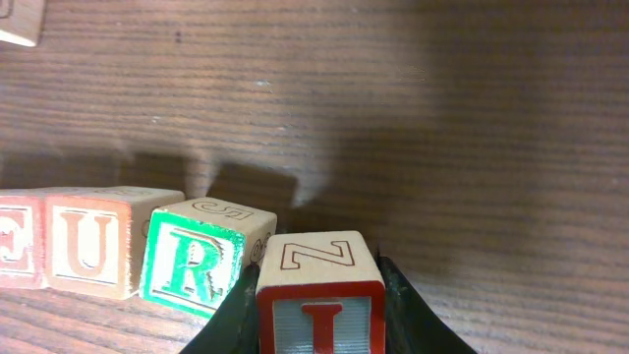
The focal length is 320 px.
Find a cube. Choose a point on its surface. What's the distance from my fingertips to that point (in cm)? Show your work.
Where the fingertips would meet: at (310, 292), depth ≈ 9.5 cm
Cube: at (319, 290), depth ≈ 7.2 cm
Forward = object depth − fingertip depth = 7.2 − 9.5 = -2.3 cm
Right of the fingertips ≈ 0.2 cm
Down from the fingertips ≈ -0.9 cm
Straight-line distance = √(forward² + right² + down²) = √((-2.3)² + 0.2² + (-0.9)²) = 2.5 cm
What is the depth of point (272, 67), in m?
0.114
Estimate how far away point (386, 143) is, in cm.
10.9
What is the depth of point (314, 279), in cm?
7.4
